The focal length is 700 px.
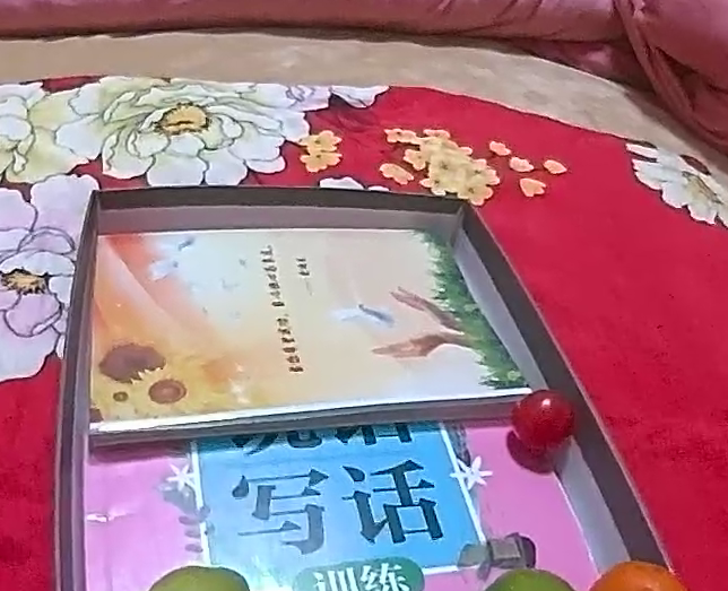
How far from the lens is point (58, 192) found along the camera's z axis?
1.314 ft

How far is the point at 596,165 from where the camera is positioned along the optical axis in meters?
0.539

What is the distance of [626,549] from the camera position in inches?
10.56

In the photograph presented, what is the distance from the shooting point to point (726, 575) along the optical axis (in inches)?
10.86

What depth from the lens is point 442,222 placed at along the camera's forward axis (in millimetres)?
435

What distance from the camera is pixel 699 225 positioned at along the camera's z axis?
50.5 cm

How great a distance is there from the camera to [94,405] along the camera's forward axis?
10.96 inches

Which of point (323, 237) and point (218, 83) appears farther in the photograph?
point (218, 83)

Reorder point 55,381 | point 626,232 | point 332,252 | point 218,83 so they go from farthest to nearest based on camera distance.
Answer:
point 218,83 → point 626,232 → point 332,252 → point 55,381

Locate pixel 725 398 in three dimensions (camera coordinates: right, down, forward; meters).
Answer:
(0.212, 0.054, 0.369)

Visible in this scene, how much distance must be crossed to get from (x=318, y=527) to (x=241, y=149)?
287mm

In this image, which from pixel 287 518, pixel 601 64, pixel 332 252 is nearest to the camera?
pixel 287 518

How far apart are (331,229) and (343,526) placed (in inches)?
7.69

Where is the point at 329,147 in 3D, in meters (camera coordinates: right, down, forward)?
(-0.025, -0.105, 0.486)

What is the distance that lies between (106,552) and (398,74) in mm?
532

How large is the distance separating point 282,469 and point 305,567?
0.047m

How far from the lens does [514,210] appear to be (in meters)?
0.471

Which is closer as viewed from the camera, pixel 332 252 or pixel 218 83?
pixel 332 252

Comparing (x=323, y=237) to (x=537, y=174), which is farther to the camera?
(x=537, y=174)

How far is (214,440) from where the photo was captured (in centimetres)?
29.0

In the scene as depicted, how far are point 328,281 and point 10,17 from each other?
1.657 feet

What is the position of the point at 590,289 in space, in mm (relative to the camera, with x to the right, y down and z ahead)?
(140, -7, 421)

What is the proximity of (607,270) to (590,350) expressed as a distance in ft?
0.268
